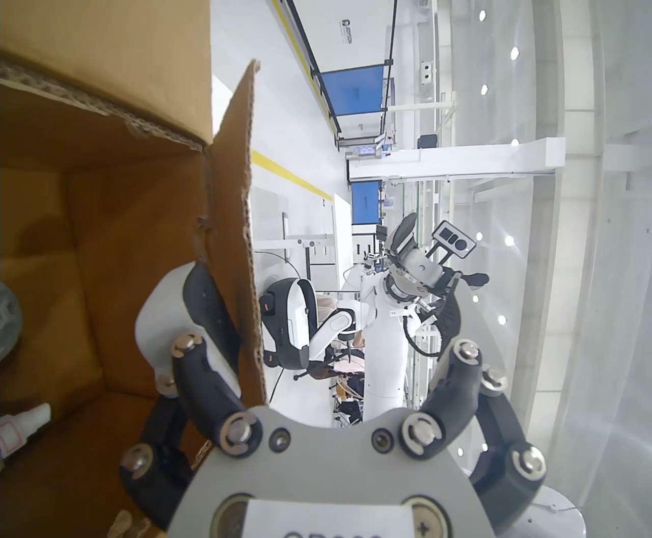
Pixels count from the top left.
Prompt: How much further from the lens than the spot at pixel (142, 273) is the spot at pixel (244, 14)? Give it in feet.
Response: 4.9 feet

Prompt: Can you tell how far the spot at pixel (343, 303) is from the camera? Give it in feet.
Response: 6.6 feet

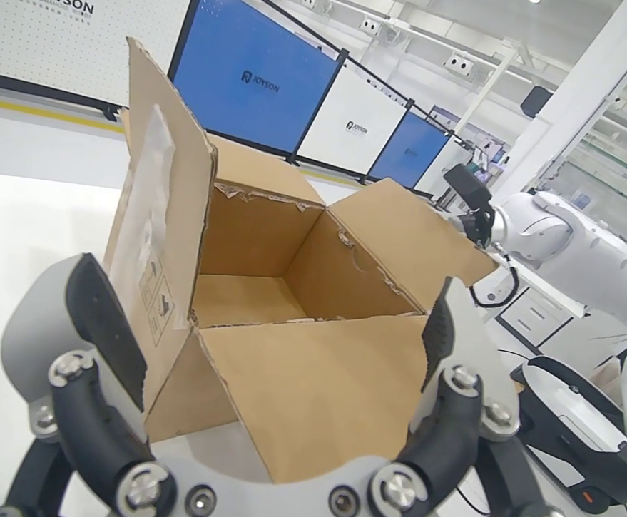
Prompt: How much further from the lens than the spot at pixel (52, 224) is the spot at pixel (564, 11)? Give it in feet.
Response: 14.9 feet

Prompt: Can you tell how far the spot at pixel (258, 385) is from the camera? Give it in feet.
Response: 0.6 feet

